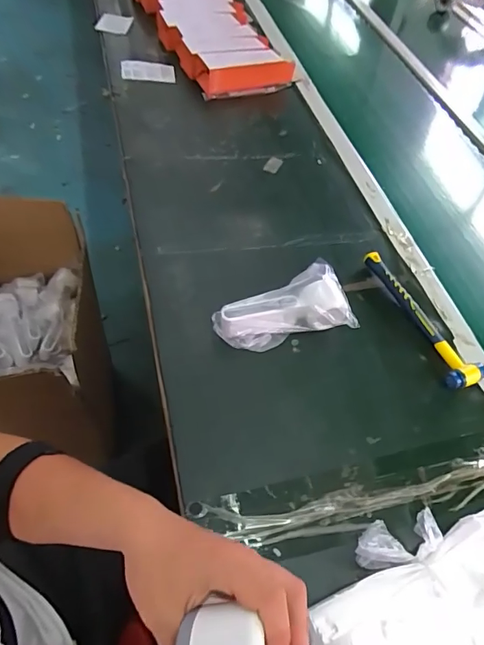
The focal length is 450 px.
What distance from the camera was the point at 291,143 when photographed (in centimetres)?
90.6

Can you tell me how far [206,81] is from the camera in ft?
3.210

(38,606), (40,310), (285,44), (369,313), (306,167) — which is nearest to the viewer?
(38,606)

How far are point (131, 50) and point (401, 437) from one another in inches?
41.20

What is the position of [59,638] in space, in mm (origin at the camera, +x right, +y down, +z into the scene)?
(-196, 342, 475)

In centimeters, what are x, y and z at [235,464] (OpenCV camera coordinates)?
(-0.7, 15.7, 48.9)

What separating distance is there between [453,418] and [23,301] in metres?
0.834

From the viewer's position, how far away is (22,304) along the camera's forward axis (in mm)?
944

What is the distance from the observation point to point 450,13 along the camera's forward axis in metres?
1.465

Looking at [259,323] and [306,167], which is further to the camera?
[306,167]

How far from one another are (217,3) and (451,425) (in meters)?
1.103

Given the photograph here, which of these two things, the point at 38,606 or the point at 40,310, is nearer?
the point at 38,606

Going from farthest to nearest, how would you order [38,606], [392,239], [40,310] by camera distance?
[40,310] > [392,239] > [38,606]

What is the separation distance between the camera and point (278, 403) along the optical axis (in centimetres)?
53.8

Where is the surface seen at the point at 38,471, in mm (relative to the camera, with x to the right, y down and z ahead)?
(-164, 121, 367)

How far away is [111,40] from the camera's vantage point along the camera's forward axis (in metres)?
1.114

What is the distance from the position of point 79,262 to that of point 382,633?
920mm

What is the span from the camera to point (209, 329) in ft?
1.937

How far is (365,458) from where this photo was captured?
505mm

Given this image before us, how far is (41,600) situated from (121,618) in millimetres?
94

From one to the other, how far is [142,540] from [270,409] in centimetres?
24.9

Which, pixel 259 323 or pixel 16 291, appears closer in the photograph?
pixel 259 323

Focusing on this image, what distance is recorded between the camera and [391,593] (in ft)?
1.210
